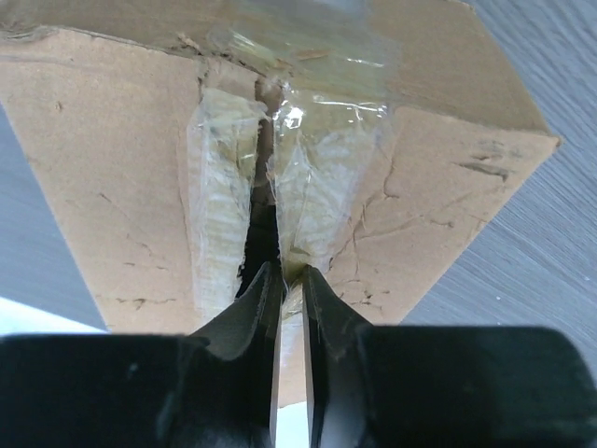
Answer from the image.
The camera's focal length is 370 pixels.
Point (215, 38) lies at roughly 3.5 inches from the camera.
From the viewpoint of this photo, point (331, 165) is 4.1 inches away.
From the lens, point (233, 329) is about 3.2 inches away.
